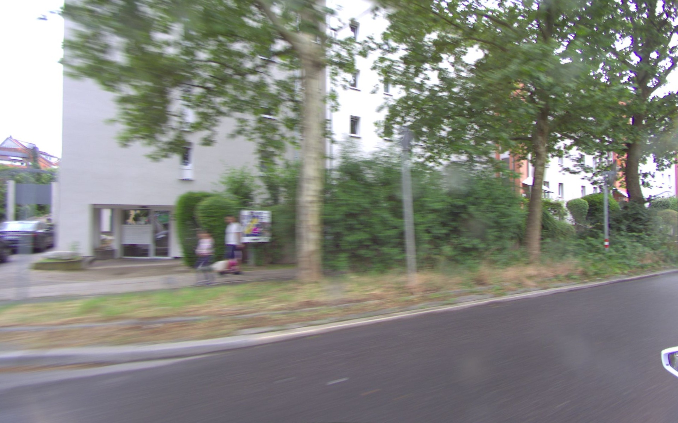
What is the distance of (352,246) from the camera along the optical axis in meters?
7.57

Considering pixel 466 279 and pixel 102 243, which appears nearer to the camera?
pixel 466 279

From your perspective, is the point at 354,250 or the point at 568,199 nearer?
the point at 354,250

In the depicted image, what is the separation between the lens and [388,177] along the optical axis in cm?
728

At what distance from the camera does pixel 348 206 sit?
23.0 ft

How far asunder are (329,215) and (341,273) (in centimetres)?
115

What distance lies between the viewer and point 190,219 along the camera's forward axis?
39.2 ft

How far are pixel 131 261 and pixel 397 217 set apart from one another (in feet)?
38.5

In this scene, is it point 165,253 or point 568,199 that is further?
point 568,199

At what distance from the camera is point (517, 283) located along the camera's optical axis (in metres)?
7.43

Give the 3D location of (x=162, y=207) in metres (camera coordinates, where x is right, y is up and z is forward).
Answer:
(-8.41, 0.28, 16.32)

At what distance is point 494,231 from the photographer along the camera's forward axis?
873cm

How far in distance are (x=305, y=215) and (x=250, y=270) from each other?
4830 mm

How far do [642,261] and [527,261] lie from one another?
4068 millimetres

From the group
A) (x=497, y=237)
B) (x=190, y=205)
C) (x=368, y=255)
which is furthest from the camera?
(x=190, y=205)

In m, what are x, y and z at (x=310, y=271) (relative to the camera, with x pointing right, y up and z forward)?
(-0.57, -1.03, 6.49)

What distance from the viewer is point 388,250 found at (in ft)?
24.4

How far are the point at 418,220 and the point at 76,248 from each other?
12.5m

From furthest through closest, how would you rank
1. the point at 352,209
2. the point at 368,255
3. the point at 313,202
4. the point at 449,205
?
1. the point at 449,205
2. the point at 368,255
3. the point at 352,209
4. the point at 313,202

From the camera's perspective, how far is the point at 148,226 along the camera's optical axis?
16473 mm

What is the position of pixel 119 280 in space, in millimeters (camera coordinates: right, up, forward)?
(-5733, -1644, 8984)

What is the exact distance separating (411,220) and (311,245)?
91.0 inches

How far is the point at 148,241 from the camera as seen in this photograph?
16.4 m
